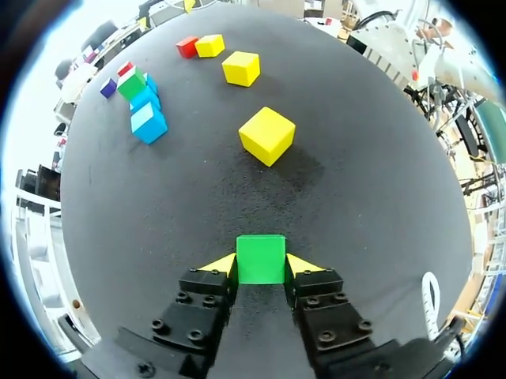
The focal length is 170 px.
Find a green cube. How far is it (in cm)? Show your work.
Location: (261, 259)
Edges: (236, 259), (285, 259)
Span in pixels = 285 - 236 = 49 px
True span ≈ 2.9 cm
Distance = focal length × true span / span in pixels = 170 × 2.9 / 49 = 10.1 cm
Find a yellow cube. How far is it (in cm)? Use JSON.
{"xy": [267, 136], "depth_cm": 11.3}
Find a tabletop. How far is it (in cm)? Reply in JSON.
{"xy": [379, 197], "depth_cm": 12.5}
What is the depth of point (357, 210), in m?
0.12
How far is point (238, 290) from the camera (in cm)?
11.9
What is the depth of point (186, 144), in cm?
15.0
